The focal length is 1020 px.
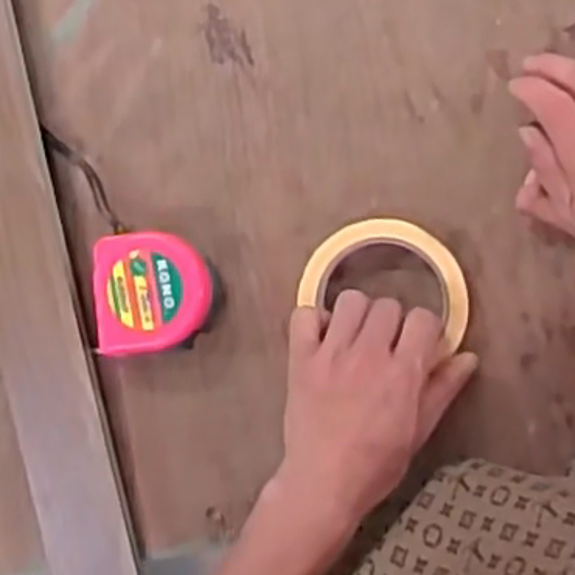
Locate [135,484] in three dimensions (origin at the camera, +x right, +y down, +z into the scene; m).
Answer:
(-0.097, 0.125, 0.661)

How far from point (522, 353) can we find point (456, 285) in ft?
0.203

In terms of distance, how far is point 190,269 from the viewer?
62.3 centimetres

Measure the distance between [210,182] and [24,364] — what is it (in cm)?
16.6

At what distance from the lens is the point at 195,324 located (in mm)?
624

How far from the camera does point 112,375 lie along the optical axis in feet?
2.174

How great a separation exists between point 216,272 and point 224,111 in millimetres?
105

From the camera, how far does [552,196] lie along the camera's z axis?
59.2 cm

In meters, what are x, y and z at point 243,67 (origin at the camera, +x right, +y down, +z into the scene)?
(-0.029, -0.142, 0.655)

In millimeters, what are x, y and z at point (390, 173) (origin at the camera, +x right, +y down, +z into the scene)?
(66, -73, 643)

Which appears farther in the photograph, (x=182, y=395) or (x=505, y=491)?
(x=182, y=395)

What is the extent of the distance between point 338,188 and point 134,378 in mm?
178

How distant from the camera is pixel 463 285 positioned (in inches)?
24.46

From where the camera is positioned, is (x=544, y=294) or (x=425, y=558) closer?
(x=425, y=558)

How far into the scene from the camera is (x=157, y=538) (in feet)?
2.168

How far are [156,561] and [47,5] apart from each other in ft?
1.209

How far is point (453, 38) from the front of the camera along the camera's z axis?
0.634 meters

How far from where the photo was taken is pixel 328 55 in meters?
0.645

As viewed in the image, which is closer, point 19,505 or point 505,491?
point 505,491

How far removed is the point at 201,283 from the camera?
623 mm

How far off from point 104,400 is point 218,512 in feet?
0.334
